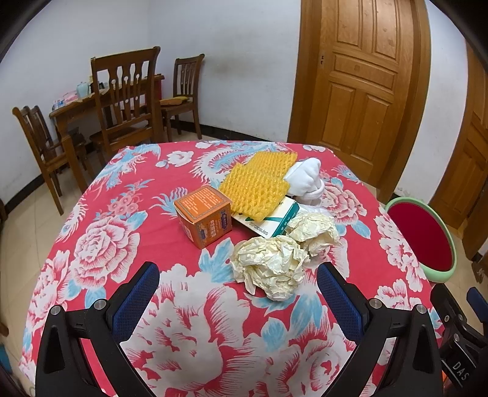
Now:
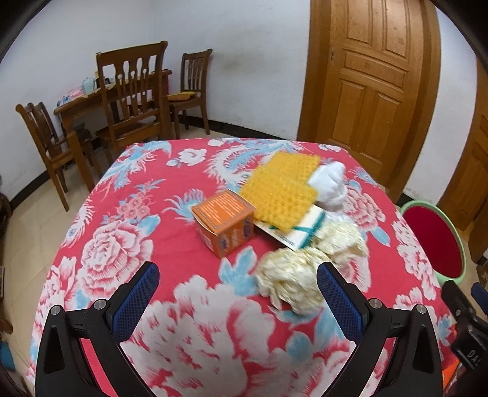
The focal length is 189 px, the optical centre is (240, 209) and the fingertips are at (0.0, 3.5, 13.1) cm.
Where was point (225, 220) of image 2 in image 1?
[203, 211]
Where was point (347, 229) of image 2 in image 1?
[319, 218]
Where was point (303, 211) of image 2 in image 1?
[274, 202]
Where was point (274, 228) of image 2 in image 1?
[249, 219]
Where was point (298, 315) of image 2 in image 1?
[272, 300]
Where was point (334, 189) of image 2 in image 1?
[310, 183]
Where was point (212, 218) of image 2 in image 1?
[191, 210]
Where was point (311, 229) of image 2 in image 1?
[283, 219]
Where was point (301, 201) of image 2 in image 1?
[273, 193]
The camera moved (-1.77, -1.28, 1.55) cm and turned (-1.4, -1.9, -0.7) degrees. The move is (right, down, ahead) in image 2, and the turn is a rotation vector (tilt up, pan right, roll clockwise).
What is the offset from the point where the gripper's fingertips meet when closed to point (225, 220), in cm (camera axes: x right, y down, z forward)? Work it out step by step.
In image 1: (203, 211)
Lens distortion: small
With the camera's turn undone = (203, 211) rotated by (1.4, 1.9, 0.7) degrees = (209, 206)
Parallax in x = 209 - 225 = -16 px
Pixels from centre = 209 - 240 = -31 px
Depth = (focal length × move right - pixels from centre × move ahead) / parallax = (189 × (-1.77) - (-31) × 1.55) / (-16) = (-334.53 - (-48.05)) / (-16) = -286.48 / (-16) = 17.9 cm
Right of the camera = (x - centre x) × depth / focal length = (225 - 240) × 17.9 / 189 = -1.4 cm
Down from the camera = (y - centre y) × depth / focal length = (220 - 209) × 17.9 / 189 = 1.0 cm
From the fingertips = (right, down, depth) - fingertips = (-1.4, 1.0, 17.9) - (0.0, 3.5, 13.1) = (-1.4, -2.5, 4.8) cm
Between the fingers? no
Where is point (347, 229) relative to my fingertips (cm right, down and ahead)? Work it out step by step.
In image 1: (319, 218)
Lens distortion: too large to triangulate
Depth ≈ 15.5 cm
Right of the camera ≈ 10.0 cm
Down from the camera ≈ 1.9 cm
From the fingertips = (right, down, depth) - fingertips = (10.0, 1.9, 15.5) - (0.0, 3.5, 13.1) = (10.0, -1.6, 2.4) cm
Between the fingers? no
